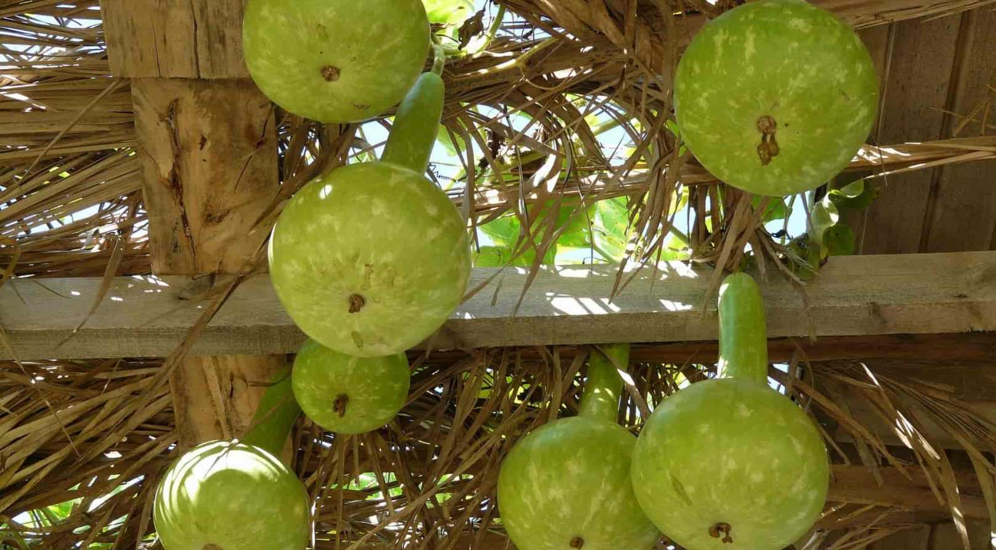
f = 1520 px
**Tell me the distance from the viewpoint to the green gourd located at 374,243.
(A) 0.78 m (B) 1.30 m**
B

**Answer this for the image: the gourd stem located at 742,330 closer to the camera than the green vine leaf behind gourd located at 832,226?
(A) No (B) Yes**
B

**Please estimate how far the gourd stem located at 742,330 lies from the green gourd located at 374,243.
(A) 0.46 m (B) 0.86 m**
A

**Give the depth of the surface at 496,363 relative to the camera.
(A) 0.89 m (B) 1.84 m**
B

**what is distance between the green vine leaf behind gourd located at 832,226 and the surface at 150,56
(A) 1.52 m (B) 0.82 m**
B

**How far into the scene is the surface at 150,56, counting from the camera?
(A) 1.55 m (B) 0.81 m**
A

